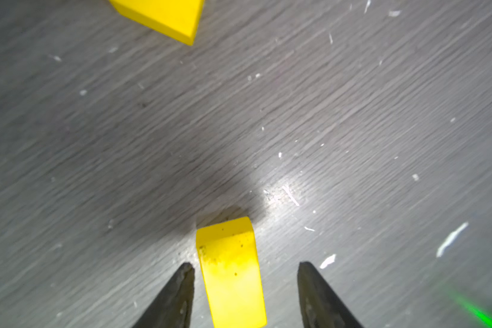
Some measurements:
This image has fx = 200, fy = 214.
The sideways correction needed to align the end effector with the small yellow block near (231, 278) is 0.6 cm left.
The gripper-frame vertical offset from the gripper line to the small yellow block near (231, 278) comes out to 0.9 cm down.
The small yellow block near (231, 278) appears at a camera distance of 10.4 cm.
